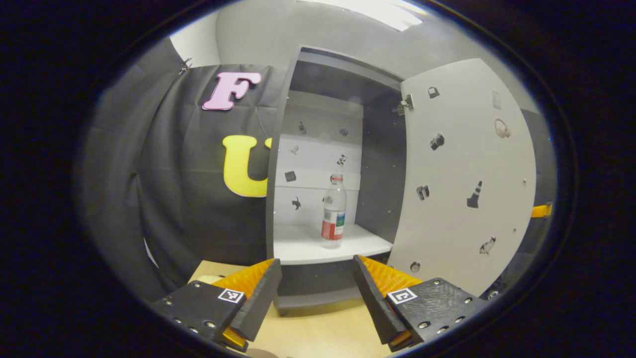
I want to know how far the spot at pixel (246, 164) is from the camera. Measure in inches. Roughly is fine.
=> 27 inches
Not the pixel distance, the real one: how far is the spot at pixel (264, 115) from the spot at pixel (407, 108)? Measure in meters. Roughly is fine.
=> 0.66 meters
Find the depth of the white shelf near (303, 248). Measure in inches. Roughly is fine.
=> 16 inches
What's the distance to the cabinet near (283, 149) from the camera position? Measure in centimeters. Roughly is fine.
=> 62 centimeters
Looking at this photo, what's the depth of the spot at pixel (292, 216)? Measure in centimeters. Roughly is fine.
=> 64 centimeters
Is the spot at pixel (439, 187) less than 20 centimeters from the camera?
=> no
